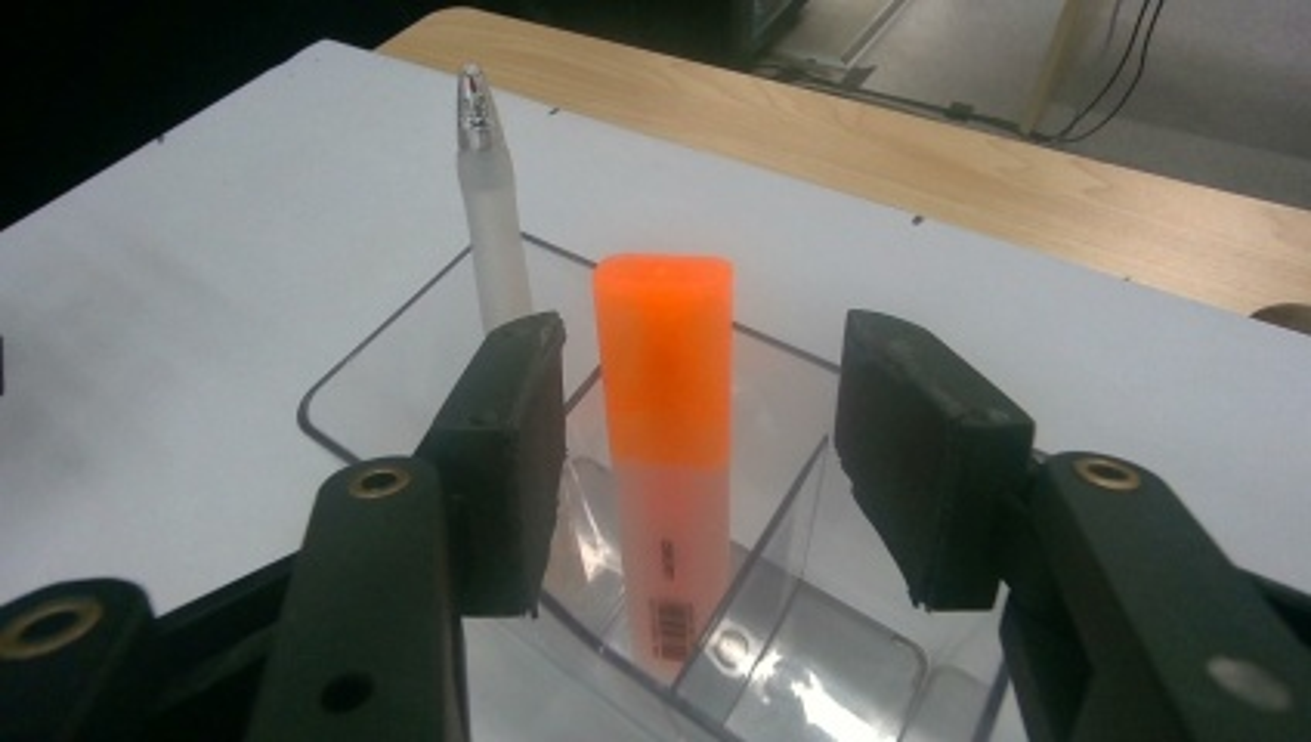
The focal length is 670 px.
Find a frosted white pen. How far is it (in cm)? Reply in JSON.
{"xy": [493, 214], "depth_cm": 14.0}
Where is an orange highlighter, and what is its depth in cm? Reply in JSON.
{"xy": [666, 449], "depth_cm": 13.3}
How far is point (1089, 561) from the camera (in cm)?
6.0
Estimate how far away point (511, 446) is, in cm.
7.6
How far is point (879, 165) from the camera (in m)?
0.342
